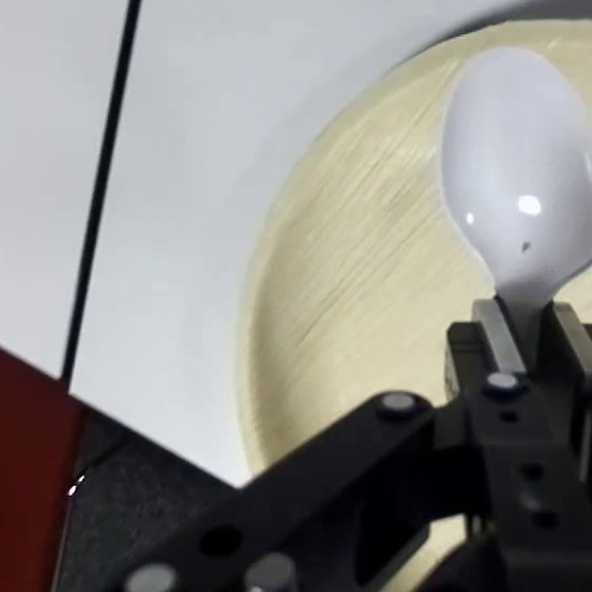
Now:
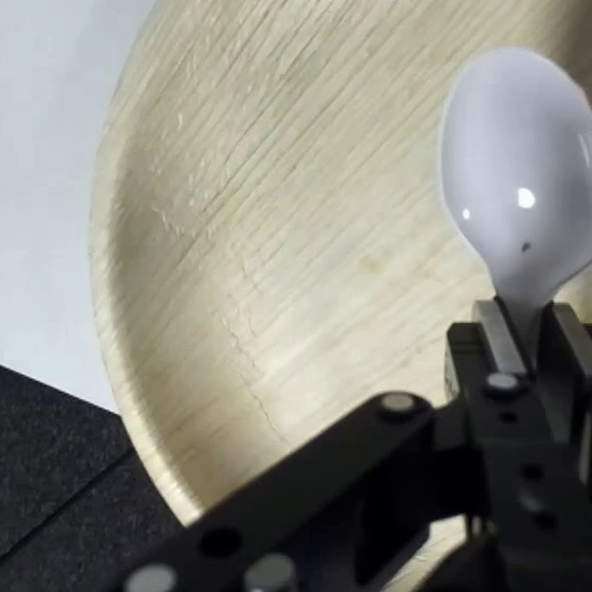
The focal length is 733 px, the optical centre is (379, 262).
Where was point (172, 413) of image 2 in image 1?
hidden
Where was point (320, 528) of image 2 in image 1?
on the gripper
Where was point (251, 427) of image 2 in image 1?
hidden
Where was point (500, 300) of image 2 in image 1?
on the gripper
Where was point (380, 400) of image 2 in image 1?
on the gripper
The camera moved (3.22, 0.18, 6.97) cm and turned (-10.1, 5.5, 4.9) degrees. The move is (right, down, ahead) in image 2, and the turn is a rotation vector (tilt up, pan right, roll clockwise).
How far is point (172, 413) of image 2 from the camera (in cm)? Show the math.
In image 1: hidden, so can't triangulate
Depth ≈ 24.3 cm
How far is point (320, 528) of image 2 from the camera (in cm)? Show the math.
In image 1: it moves with the camera, so can't triangulate
Depth ≈ 9.5 cm
